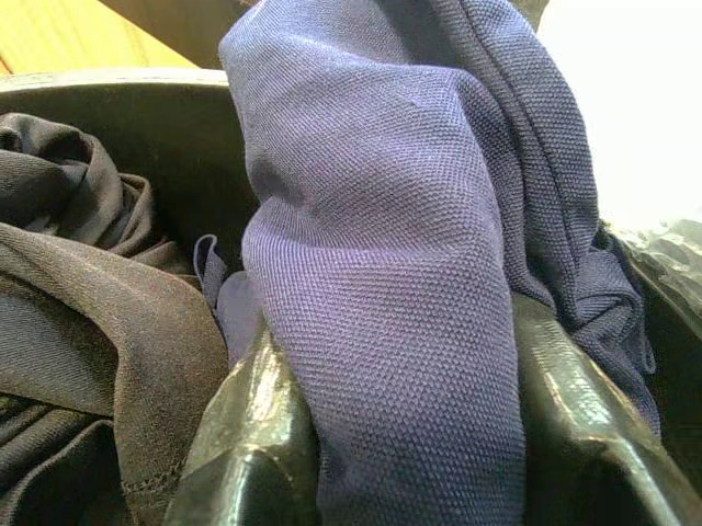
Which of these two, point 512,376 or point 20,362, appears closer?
point 512,376

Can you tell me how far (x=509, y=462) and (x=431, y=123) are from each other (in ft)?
0.171

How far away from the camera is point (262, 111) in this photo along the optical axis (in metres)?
0.093

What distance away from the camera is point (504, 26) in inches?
3.26

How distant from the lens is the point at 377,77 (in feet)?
0.259

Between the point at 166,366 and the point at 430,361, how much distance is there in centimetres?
8.6

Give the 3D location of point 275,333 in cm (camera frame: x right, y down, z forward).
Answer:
(-1.2, 1.1, 6.9)

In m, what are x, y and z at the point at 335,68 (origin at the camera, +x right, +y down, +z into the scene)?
(-0.004, -0.036, 0.083)

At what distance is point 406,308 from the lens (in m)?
0.061

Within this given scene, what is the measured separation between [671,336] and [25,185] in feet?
0.645

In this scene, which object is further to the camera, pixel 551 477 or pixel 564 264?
pixel 564 264

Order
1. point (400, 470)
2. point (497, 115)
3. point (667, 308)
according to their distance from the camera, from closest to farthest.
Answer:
point (400, 470) → point (497, 115) → point (667, 308)

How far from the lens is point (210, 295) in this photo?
17.2 centimetres

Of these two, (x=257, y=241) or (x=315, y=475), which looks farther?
(x=257, y=241)

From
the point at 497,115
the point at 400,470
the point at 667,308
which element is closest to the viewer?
the point at 400,470

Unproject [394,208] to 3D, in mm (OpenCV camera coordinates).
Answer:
(6, -8, 67)

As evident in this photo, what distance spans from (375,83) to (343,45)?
26 millimetres

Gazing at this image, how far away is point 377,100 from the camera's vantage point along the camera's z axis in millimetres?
76

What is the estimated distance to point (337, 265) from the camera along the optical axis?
0.228 feet

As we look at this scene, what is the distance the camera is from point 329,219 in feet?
0.245

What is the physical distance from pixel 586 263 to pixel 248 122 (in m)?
0.083

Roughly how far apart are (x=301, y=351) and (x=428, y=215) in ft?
0.088

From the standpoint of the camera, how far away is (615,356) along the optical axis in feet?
0.324
